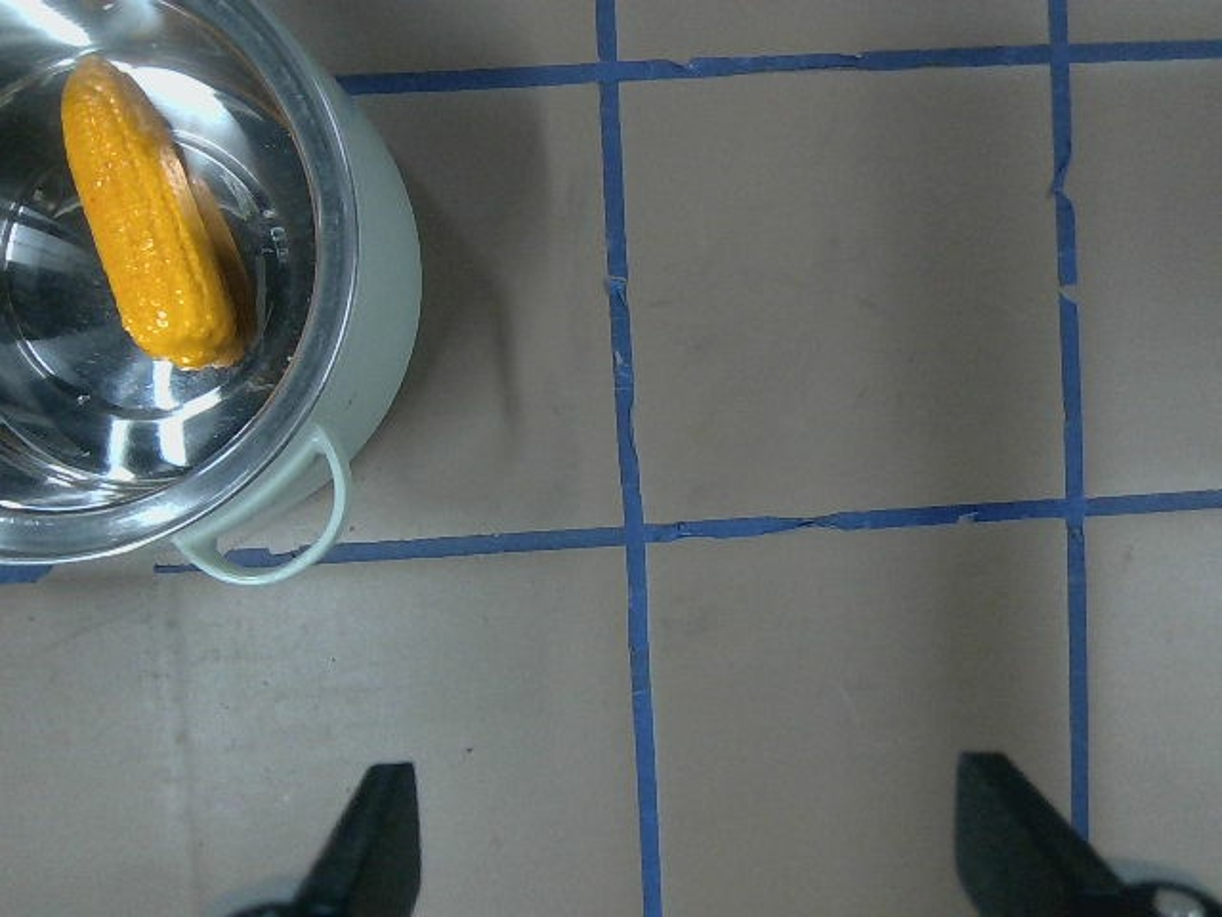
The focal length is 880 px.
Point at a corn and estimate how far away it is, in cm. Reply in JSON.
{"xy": [153, 220], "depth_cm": 36.7}
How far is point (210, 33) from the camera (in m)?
0.337
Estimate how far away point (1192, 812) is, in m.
0.483
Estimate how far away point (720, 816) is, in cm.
47.2
